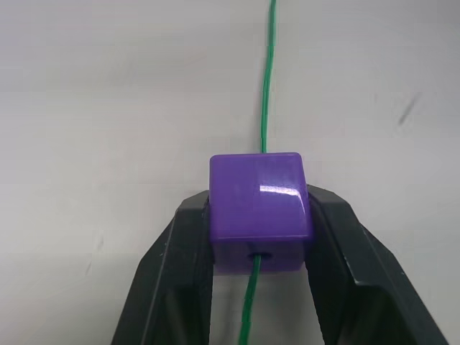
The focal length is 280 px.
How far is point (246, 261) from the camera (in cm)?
8.3
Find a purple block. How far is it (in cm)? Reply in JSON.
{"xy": [260, 211], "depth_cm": 7.6}
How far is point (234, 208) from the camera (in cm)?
7.7
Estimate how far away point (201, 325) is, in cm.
6.2
